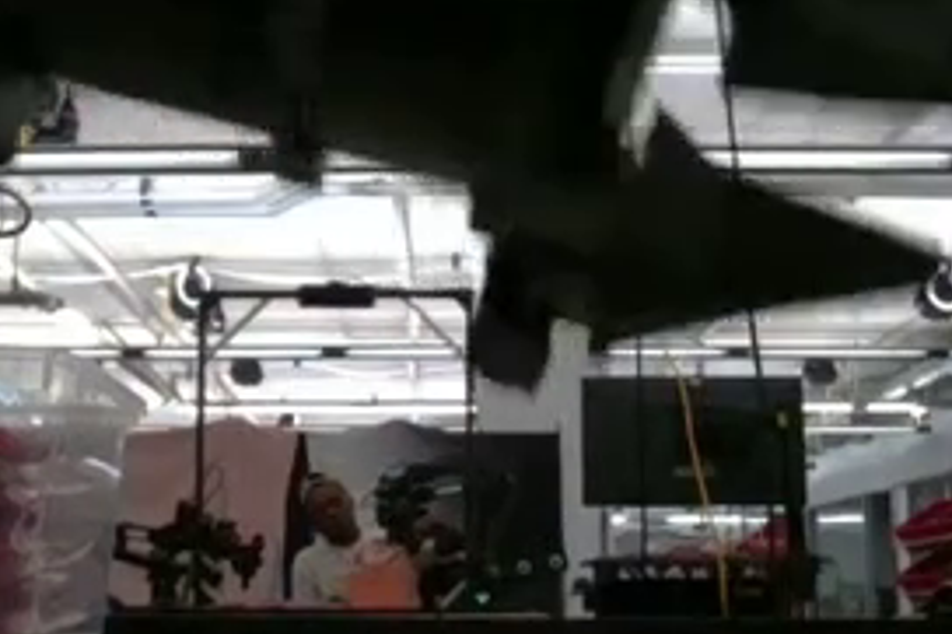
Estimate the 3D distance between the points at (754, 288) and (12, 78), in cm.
16.5
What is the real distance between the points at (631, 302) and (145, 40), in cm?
11.5
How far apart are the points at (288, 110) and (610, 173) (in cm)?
8.6
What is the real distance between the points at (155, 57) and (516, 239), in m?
0.099
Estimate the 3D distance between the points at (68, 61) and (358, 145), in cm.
6.0
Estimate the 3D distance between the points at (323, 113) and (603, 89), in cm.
5.7
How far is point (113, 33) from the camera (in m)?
0.217
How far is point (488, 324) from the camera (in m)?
0.278
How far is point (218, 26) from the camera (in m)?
0.215
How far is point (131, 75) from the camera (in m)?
0.226
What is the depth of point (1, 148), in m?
0.242
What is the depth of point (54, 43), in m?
0.223
